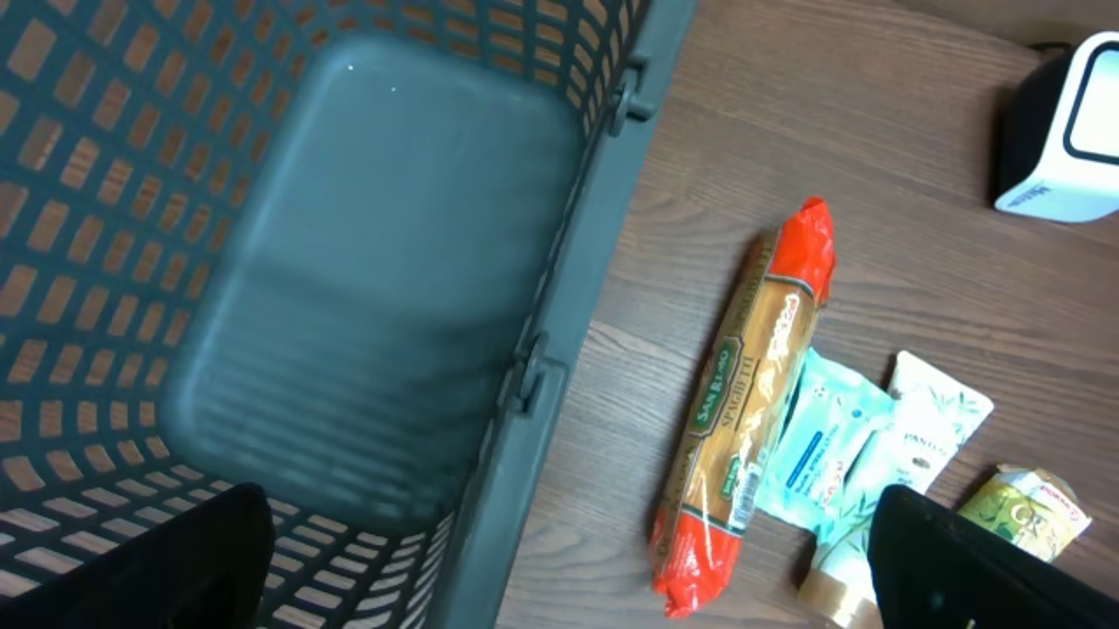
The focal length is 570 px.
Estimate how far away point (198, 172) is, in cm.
37.4
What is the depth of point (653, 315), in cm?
46.5
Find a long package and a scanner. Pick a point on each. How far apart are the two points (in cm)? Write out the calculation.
Long package: at (743, 411), depth: about 40.2 cm
Scanner: at (1058, 130), depth: about 42.6 cm
Gap in the image plane: about 32.4 cm
Depth gap = 42.6 - 40.2 = 2.4 cm
Straight-line distance = sqrt(gap in the image plane^2 + depth gap^2) = sqrt(32.4^2 + 2.4^2) = 32.5 cm
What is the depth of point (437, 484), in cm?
41.0
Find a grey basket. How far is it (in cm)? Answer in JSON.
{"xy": [577, 299], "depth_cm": 18.4}
